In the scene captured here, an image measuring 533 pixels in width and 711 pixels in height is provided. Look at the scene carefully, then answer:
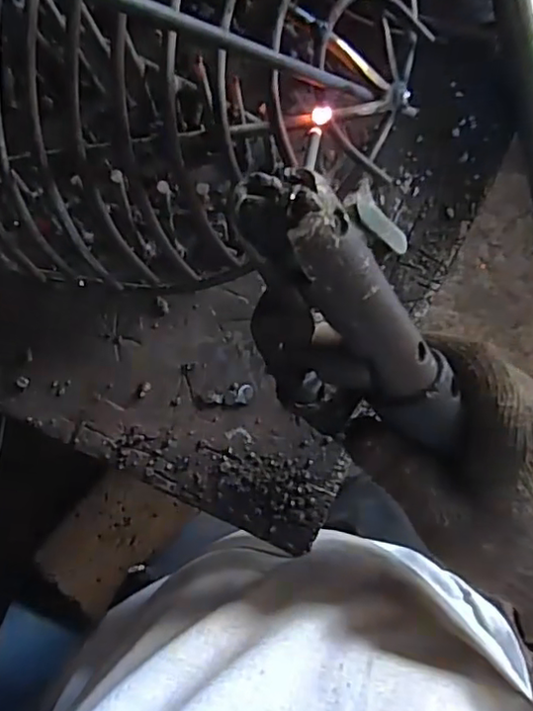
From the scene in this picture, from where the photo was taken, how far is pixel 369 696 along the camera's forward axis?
262 millimetres

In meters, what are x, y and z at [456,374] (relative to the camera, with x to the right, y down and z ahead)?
(0.081, 0.009, 0.273)

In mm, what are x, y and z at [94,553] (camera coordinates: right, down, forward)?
(-315, 361, 1083)

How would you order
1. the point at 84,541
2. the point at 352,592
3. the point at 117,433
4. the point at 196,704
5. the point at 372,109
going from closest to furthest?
the point at 196,704, the point at 372,109, the point at 352,592, the point at 117,433, the point at 84,541

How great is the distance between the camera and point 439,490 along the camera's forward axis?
0.273 meters

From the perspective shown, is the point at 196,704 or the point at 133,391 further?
the point at 133,391

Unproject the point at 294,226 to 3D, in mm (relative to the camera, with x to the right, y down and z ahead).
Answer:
(8, -42, 204)

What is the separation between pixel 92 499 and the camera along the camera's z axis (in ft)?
3.599

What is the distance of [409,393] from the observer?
0.846 feet

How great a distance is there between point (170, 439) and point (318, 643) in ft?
0.469

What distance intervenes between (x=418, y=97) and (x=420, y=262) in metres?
0.097

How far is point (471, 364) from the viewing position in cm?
27.2

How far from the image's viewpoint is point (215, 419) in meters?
0.365

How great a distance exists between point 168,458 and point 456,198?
22.9 centimetres

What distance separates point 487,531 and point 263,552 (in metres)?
0.143

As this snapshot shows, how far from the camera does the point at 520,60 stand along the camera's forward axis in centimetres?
36.0

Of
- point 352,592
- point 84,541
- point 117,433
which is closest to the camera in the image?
point 352,592

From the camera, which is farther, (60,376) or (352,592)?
(60,376)

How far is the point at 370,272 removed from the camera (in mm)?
223

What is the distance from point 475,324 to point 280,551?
102.1cm

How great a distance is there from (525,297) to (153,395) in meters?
1.088

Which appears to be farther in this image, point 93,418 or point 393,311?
point 93,418

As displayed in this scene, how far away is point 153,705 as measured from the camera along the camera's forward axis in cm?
24.2
